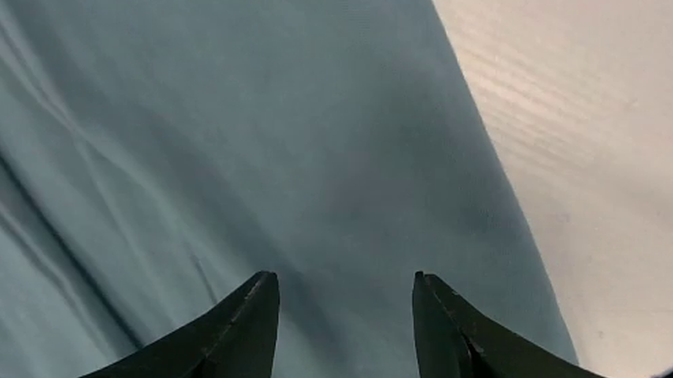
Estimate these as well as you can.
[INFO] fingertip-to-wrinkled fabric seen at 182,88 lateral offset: 4.9 centimeters left
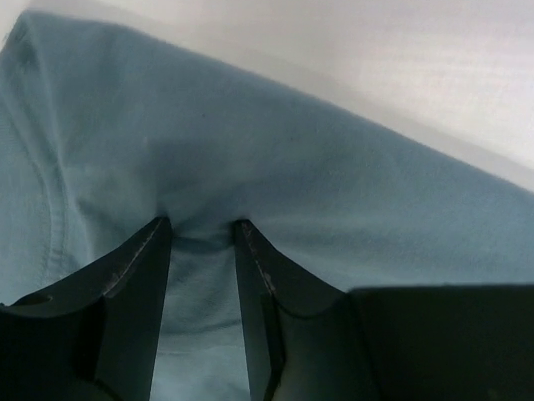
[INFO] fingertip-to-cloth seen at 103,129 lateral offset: 3.6 centimeters left
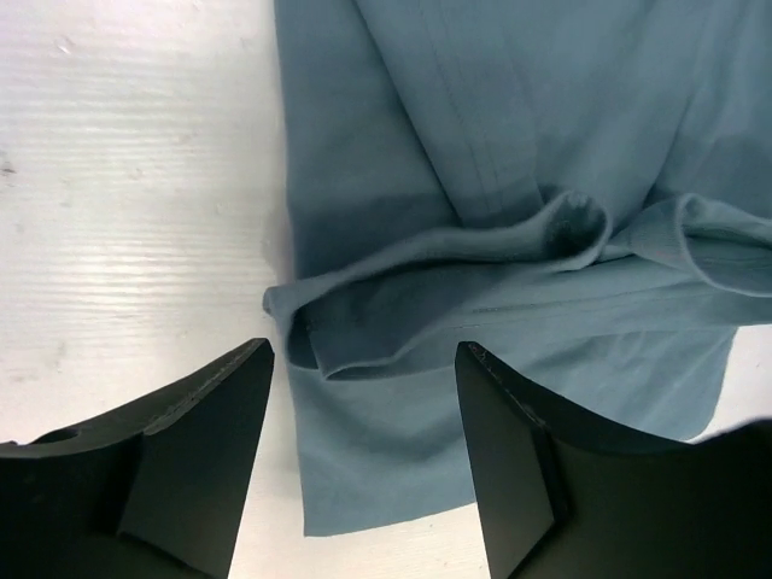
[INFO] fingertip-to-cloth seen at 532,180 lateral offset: 6.7 centimeters right
